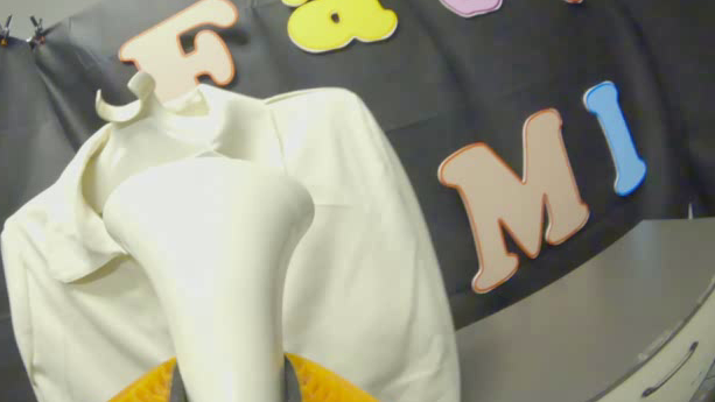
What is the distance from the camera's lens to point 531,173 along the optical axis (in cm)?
77.8

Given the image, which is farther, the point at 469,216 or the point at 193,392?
the point at 469,216

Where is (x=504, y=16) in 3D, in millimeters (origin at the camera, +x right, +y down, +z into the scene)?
(420, -510, 798)

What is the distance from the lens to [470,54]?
0.78 m

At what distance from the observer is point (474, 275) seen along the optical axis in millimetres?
756

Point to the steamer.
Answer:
[221, 281]

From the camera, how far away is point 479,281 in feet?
2.48

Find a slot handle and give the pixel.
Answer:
(671, 368)

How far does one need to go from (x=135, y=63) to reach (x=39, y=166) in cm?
35.8

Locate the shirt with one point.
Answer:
(372, 258)

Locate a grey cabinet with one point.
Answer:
[605,340]

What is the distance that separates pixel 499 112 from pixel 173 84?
726mm

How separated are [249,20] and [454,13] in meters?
0.49

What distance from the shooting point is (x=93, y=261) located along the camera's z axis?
0.776 ft

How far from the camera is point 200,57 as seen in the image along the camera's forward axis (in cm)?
71.2

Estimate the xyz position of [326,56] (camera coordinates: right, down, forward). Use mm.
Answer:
(-52, -352, 750)

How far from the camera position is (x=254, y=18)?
0.74 m

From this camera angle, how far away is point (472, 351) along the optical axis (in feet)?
2.38

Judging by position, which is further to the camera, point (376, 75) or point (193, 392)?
point (376, 75)

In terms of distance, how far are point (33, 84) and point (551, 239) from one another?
1.31 m
